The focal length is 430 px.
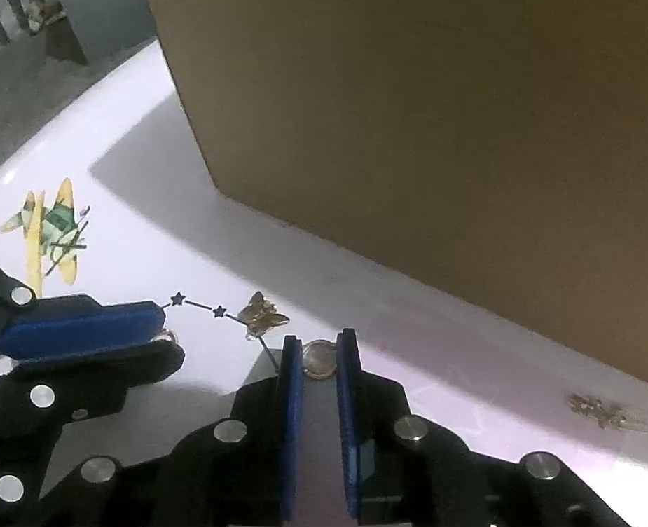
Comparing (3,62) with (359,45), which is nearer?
(359,45)

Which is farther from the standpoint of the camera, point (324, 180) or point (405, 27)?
point (324, 180)

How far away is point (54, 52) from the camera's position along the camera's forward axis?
1.399 meters

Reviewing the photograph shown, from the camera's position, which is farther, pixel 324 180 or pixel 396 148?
pixel 324 180

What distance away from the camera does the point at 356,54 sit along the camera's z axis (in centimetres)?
8.0

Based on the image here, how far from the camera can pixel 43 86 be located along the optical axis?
1242mm

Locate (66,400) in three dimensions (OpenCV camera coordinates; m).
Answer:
(-0.068, 0.037, 0.095)

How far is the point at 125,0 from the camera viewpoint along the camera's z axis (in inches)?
43.79

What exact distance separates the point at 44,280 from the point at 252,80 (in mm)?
129

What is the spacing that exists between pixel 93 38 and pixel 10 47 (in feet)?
3.371

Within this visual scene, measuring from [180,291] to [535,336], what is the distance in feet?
0.409

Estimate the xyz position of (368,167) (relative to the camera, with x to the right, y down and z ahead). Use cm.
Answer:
(1.2, -2.5, 10.9)

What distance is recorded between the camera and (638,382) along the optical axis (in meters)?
0.113

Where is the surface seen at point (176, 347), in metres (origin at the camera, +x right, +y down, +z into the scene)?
(-0.046, 0.027, 0.127)

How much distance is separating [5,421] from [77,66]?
163.0 cm

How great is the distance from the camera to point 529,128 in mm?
71

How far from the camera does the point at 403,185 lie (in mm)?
107

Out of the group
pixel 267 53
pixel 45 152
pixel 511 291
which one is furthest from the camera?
pixel 45 152

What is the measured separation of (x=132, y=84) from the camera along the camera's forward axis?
0.235 metres

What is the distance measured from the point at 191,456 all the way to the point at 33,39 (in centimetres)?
234.7

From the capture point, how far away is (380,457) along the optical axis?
0.251 ft

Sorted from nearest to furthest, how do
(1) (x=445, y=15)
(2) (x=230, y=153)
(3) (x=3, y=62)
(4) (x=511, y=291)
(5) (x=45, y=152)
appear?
(1) (x=445, y=15)
(4) (x=511, y=291)
(2) (x=230, y=153)
(5) (x=45, y=152)
(3) (x=3, y=62)

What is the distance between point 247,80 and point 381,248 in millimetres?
67
